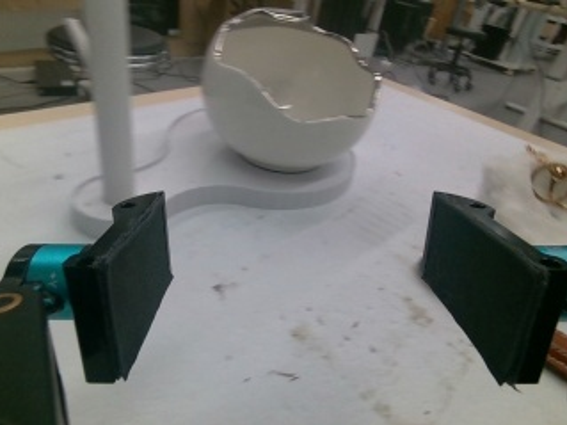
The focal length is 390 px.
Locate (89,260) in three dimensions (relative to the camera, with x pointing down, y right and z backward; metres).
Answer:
(0.009, -0.036, -0.069)

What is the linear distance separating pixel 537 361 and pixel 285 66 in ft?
1.013

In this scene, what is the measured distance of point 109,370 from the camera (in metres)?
0.073

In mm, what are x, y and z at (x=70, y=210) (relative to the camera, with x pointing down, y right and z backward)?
(-1, -140, -245)

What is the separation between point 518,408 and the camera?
0.191 metres

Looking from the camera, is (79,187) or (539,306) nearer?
(539,306)

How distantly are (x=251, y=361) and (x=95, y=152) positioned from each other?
0.224m

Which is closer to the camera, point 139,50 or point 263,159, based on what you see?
point 263,159

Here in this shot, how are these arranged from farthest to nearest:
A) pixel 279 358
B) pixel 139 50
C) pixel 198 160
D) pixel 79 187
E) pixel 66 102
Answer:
pixel 66 102, pixel 139 50, pixel 198 160, pixel 79 187, pixel 279 358

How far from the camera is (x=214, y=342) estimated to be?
18.7 centimetres

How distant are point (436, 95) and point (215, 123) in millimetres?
3079

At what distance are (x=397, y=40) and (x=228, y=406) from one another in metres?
3.962

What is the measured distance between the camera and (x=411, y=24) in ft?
11.802

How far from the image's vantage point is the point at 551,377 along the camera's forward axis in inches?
8.29

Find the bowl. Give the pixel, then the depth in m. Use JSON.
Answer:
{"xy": [290, 88], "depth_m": 0.347}

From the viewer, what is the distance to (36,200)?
0.812 ft

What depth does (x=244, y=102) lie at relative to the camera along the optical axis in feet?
0.839

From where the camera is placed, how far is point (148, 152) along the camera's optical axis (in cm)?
30.6
